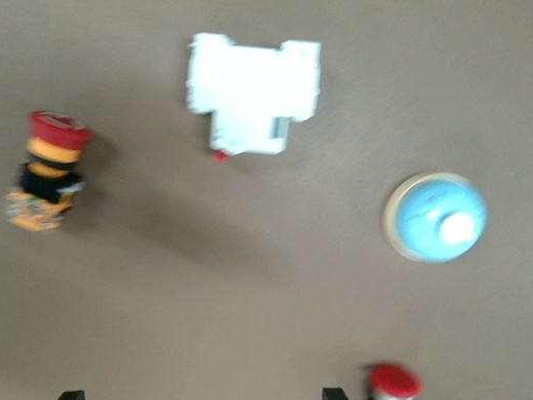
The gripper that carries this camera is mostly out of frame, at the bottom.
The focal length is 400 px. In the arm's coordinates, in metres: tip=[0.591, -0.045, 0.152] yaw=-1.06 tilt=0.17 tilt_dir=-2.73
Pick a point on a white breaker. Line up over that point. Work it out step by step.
White breaker: pixel (254, 88)
Going straight down, the gripper lands at: (217, 270)
Error right in the picture ≈ 0.025 m
Error up in the picture ≈ 0.129 m
Picture right, in the arm's axes = (cos(yaw), sin(yaw)) = (cos(-1.06), sin(-1.06)) = (0.489, -0.872)
Picture up, in the arm's axes = (-sin(yaw), cos(yaw)) = (0.872, 0.489)
Move = error right × picture right + error up × picture up = 0.025 × (0.489, -0.872) + 0.129 × (0.872, 0.489) = (0.125, 0.041) m
Target = tip + move = (0.591, -0.045) + (0.125, 0.041) = (0.716, -0.004) m
Distance to move = √(0.125² + 0.041²) = 0.132 m
Lined up already (within 0.02 m)? 0.132 ≥ 0.02, so no
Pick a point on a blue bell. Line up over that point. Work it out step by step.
Blue bell: pixel (433, 220)
Going straight down, the gripper lands at: (217, 270)
Error right in the picture ≈ 0.147 m
Error up in the picture ≈ 0.046 m
Picture right, in the arm's axes = (cos(yaw), sin(yaw)) = (cos(-1.06), sin(-1.06)) = (0.489, -0.872)
Picture up, in the arm's axes = (-sin(yaw), cos(yaw)) = (0.872, 0.489)
Move = error right × picture right + error up × picture up = 0.147 × (0.489, -0.872) + 0.046 × (0.872, 0.489) = (0.112, -0.106) m
Target = tip + move = (0.591, -0.045) + (0.112, -0.106) = (0.703, -0.151) m
Distance to move = √(0.112² + (-0.106)²) = 0.154 m
Lined up already (within 0.02 m)? 0.154 ≥ 0.02, so no
